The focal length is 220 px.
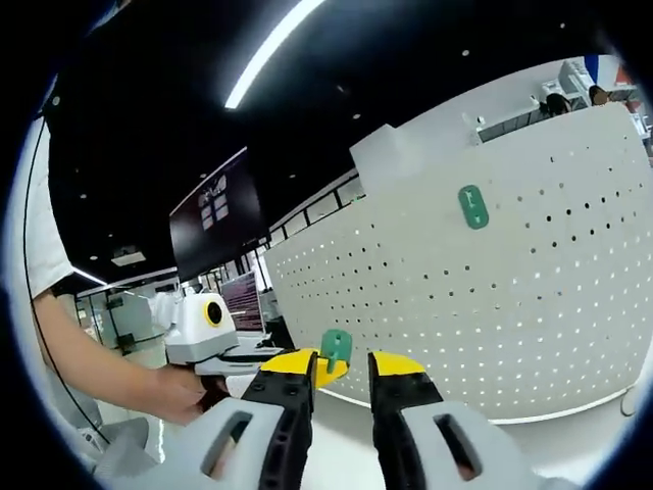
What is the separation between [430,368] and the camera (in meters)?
0.25

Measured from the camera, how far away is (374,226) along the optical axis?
274mm

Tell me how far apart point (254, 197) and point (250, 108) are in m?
2.02

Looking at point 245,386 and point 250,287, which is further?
point 250,287

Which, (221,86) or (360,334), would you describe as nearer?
(360,334)

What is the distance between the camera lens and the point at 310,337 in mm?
430

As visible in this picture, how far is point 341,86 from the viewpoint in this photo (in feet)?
6.29

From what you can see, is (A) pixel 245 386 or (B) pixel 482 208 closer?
(A) pixel 245 386

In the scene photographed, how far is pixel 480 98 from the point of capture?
1695mm

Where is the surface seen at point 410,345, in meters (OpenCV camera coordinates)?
(0.100, 0.131, 0.267)

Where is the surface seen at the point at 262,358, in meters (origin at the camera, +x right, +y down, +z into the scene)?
(-0.071, 0.102, 0.177)

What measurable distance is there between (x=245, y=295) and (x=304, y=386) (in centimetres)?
79.1

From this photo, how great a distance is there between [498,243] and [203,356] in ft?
0.98

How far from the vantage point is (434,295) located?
23.4cm

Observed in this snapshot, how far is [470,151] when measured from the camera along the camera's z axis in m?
0.17

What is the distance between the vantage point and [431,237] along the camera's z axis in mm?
226

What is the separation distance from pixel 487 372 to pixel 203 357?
1.036 ft
